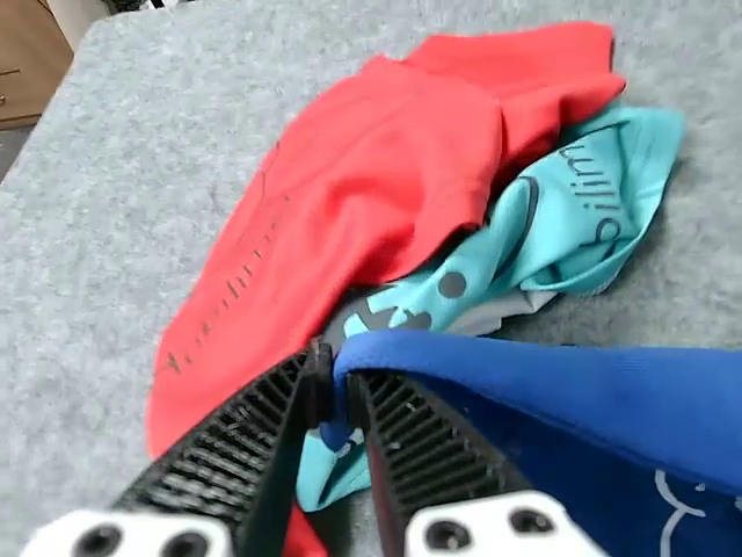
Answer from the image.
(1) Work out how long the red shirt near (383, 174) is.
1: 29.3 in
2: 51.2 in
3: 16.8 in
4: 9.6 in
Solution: 4
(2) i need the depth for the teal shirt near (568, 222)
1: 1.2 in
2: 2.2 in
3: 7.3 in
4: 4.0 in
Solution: 3
